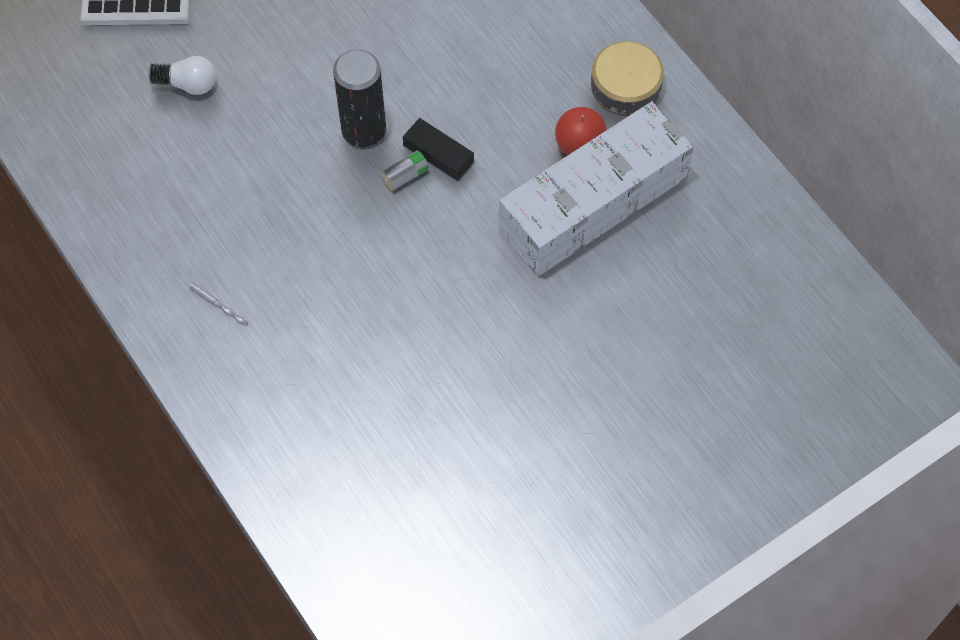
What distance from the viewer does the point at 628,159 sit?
2.01 m

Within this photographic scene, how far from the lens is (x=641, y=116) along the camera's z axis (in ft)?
6.68

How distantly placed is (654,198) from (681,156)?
2.80 inches

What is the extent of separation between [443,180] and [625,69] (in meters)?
0.25

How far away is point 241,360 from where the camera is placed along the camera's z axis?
1.99 m

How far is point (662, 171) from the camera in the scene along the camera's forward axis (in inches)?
79.41

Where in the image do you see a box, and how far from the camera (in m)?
(594, 188), 1.995 m

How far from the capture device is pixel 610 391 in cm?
196.9

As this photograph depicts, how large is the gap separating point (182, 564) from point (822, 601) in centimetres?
148.8

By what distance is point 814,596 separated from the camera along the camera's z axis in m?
1.50

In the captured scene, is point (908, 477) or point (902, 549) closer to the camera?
point (908, 477)

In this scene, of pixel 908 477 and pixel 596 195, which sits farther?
pixel 596 195

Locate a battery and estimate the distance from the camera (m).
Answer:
[404, 170], 2.060 m

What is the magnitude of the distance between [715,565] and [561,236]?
39.7cm

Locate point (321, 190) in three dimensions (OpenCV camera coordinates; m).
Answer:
(-0.184, -0.151, 2.078)

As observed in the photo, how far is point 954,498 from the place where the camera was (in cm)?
154.0

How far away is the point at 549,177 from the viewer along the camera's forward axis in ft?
6.57

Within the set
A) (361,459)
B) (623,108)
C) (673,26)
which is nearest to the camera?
(361,459)

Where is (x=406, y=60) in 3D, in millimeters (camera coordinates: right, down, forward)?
(-89, -313, 2153)
